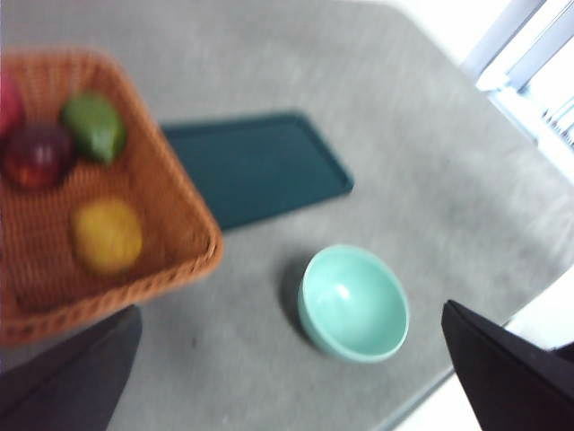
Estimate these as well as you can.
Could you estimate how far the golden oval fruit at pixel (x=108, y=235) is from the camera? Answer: About 33.8 cm
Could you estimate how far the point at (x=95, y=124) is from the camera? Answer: About 39.4 cm
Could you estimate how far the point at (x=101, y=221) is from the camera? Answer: About 34.3 cm
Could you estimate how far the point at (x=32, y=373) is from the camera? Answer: About 8.3 cm
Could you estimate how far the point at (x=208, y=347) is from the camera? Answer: About 37.8 cm
